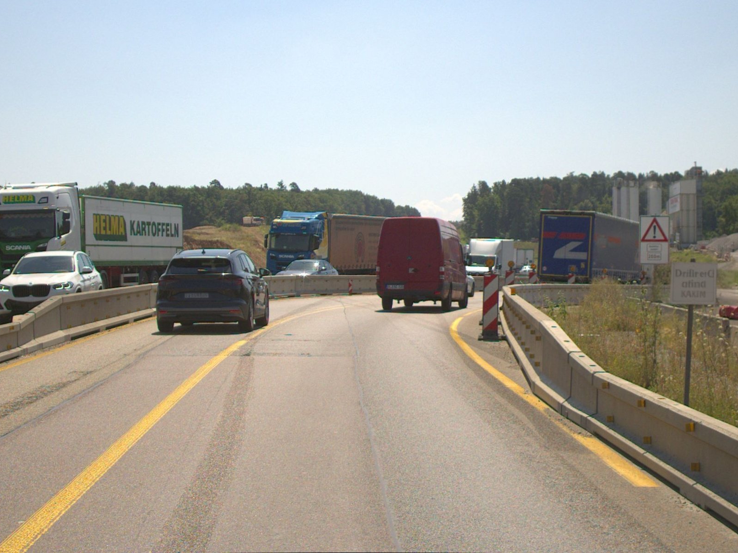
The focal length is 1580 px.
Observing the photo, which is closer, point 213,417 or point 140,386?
point 213,417

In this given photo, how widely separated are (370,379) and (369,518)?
31.9 feet

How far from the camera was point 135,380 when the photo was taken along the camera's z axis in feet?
60.0

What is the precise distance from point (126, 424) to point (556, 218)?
60.7 metres

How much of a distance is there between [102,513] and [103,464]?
2.14 metres

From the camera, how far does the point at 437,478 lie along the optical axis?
34.5ft

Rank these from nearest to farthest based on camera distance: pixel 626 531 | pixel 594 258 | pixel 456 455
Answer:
pixel 626 531
pixel 456 455
pixel 594 258

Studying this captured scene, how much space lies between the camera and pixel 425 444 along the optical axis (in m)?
12.5

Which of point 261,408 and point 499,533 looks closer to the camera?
point 499,533

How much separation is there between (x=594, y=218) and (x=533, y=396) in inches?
2226

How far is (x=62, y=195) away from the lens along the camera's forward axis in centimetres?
5002

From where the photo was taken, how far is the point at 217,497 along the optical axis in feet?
32.0

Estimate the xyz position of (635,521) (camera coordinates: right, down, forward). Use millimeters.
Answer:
(1530, 1401, 9107)

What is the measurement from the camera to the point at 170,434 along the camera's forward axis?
42.4ft

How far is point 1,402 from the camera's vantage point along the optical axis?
51.9ft

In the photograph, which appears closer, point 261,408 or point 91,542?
point 91,542

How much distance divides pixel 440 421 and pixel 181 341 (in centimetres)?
1266

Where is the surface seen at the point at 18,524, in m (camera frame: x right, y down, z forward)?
(-1.95, 1.37, 8.79)

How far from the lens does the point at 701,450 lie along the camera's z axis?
10.3 metres

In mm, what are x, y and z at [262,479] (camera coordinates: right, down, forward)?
(-708, 1345, 10541)

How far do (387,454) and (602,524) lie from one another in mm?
2978

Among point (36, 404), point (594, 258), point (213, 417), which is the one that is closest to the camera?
point (213, 417)

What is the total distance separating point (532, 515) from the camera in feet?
30.5
